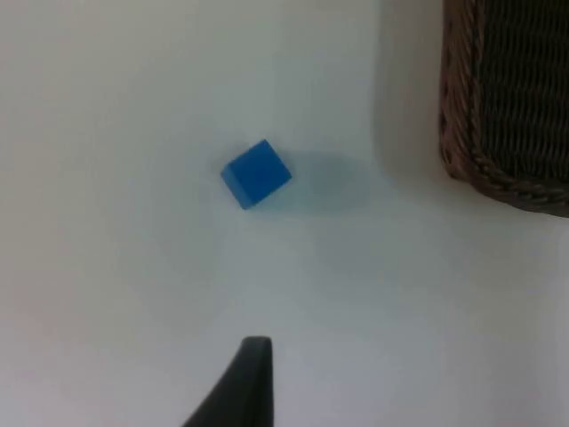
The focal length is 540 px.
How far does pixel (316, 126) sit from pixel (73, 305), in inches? 7.4
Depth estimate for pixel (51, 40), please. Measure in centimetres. 33.1
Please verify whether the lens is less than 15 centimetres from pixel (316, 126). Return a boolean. False
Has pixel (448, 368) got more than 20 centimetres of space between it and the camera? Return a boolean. True
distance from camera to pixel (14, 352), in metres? 0.298
